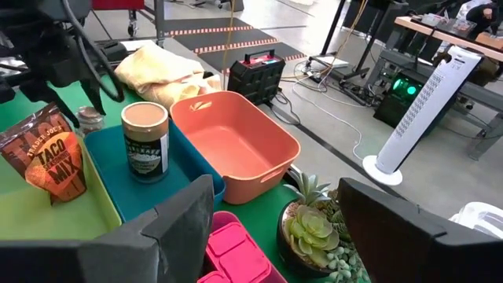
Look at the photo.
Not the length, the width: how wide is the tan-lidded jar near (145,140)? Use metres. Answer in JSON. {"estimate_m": 0.054}
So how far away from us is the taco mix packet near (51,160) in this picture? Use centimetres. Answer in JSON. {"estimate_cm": 30.9}
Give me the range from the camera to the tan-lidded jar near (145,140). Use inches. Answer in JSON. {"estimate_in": 12.9}
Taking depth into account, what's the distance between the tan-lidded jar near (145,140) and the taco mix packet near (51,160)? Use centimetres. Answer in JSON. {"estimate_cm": 11.2}
